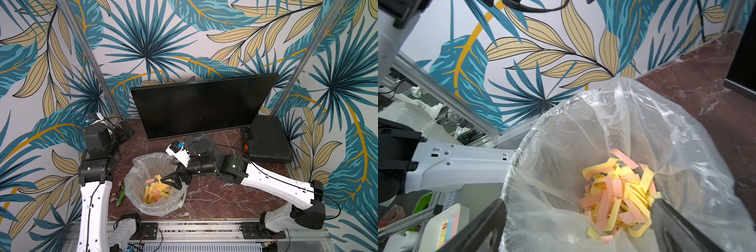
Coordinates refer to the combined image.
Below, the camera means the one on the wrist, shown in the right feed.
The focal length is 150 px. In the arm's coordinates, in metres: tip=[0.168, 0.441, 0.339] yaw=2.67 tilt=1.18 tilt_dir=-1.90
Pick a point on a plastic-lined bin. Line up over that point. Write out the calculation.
Plastic-lined bin: pixel (517, 155)
Spot straight below the gripper: (618, 235)
Error right in the image ≈ -0.115 m
Error up in the image ≈ 0.080 m
Image right, in the arm's axes = (cos(yaw), sin(yaw)) = (cos(2.67), sin(2.67)) = (-0.891, 0.454)
Image up, in the arm's axes = (-sin(yaw), cos(yaw)) = (-0.454, -0.891)
Move = error right * image right + error up * image up = -0.115 * (-0.891, 0.454) + 0.080 * (-0.454, -0.891) = (0.066, -0.123) m
Target = tip + move = (0.168, 0.441) + (0.066, -0.123) = (0.234, 0.318) m
Distance to move = sqrt(0.066^2 + (-0.123)^2) = 0.140 m
Lined up to begin with (within 0.02 m)? 0.140 >= 0.02, so no
